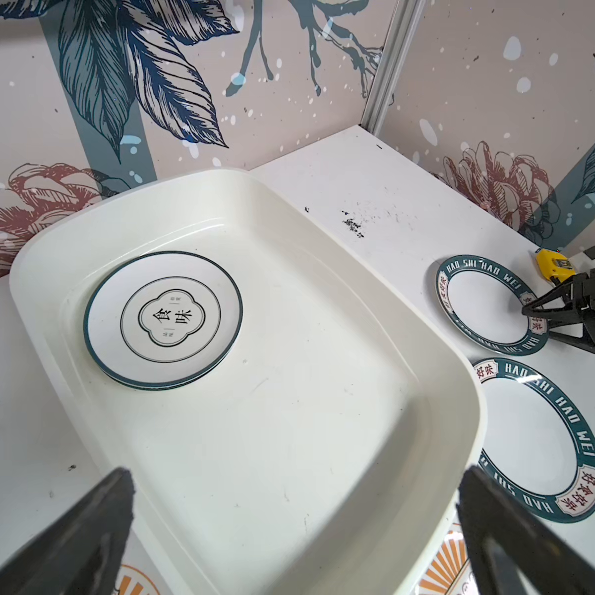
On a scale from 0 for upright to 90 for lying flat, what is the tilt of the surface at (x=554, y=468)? 85 deg
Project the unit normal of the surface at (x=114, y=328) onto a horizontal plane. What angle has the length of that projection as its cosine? 78 deg
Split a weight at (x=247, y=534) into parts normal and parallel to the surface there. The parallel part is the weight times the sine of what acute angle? 1 deg
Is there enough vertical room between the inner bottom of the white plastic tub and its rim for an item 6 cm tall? yes
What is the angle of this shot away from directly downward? 38 deg
